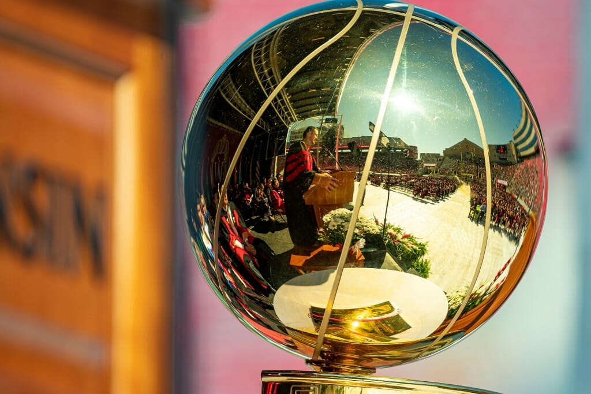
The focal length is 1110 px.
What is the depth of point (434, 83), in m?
0.779
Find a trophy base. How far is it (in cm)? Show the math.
Pixel: (351, 383)
Edges: (262, 379), (493, 392)
Apparent span = √((493 - 262)² + (392 - 379)²) = 231 px
Actual span ≈ 16.0 cm
Depth = focal length · actual span / apparent span = 1110 · 16.0 / 231 = 76.9 cm
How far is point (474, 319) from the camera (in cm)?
81.7
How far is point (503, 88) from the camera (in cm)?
80.6
